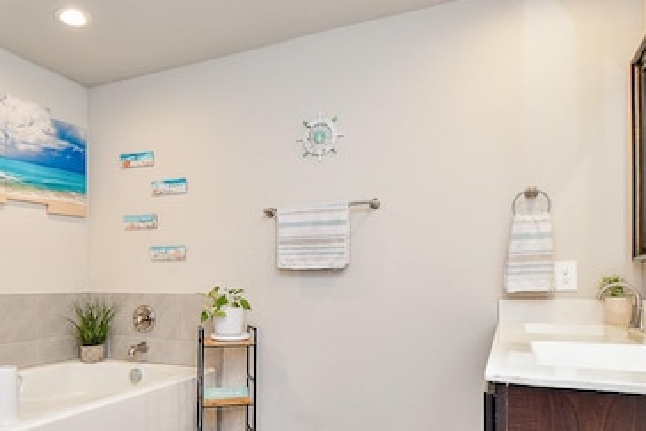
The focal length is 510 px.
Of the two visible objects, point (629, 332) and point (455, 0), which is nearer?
point (629, 332)

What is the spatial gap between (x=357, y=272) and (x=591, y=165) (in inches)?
45.3

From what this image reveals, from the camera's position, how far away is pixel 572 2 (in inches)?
103

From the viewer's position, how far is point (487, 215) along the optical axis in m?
2.59

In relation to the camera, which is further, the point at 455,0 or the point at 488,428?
the point at 455,0

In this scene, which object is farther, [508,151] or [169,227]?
[169,227]

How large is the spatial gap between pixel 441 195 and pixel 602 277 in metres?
0.78

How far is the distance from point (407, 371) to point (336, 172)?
1119mm

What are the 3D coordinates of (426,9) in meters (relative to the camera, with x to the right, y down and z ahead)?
(0.50, -1.03, 2.82)

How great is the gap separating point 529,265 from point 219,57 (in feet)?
6.97

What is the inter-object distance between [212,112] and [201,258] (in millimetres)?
907

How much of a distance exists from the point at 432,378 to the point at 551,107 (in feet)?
4.53

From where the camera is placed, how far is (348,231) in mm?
2774

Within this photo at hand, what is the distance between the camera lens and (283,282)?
290 centimetres

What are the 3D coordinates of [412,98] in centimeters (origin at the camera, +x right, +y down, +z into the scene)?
(44, -58, 279)

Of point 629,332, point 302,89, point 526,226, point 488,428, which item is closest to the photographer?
point 488,428

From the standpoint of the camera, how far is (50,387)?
2.83m

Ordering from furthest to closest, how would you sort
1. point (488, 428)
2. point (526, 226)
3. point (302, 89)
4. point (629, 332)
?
point (302, 89)
point (526, 226)
point (629, 332)
point (488, 428)

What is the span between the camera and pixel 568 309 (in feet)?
7.90

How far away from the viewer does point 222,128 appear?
124 inches

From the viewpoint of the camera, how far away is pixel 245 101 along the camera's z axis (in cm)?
312

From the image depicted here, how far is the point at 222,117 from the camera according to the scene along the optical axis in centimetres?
316

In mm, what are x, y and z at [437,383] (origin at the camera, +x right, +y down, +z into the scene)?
(556, 841, 2545)
